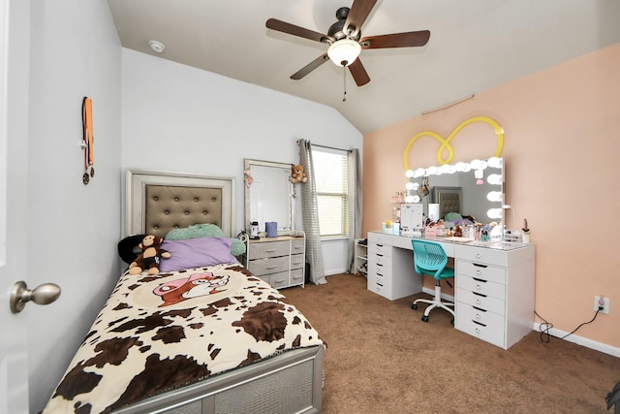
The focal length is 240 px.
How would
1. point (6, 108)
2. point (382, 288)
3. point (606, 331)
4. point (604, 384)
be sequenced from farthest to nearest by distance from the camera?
point (382, 288)
point (606, 331)
point (604, 384)
point (6, 108)

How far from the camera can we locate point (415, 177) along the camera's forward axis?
11.0 feet

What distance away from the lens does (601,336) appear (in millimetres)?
1926

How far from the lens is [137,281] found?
1.73 metres

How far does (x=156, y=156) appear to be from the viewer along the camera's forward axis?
266cm

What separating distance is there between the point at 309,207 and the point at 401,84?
1972mm

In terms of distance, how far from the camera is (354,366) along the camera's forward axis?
1753 millimetres

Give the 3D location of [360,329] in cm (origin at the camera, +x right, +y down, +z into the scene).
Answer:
(48, 116, 227)

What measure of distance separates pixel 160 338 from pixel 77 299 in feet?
2.36

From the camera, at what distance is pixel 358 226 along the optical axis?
4.05m

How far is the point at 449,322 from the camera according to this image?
2387 mm

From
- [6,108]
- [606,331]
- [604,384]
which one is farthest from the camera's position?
[606,331]

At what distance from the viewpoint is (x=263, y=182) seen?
3.31m

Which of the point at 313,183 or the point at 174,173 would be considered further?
the point at 313,183

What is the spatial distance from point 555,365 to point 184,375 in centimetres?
251

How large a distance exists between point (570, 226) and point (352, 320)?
2.11m

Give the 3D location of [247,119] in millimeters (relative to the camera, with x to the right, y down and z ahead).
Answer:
(-842, -1175, 3221)

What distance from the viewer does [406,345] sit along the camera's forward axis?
6.61ft

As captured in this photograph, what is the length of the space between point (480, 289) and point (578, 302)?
779mm

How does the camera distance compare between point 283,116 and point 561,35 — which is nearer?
point 561,35

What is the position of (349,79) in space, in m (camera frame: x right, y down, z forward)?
(0.50, -1.63, 3.05)

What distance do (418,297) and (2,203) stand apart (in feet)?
11.3

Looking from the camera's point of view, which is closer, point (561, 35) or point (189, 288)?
point (189, 288)
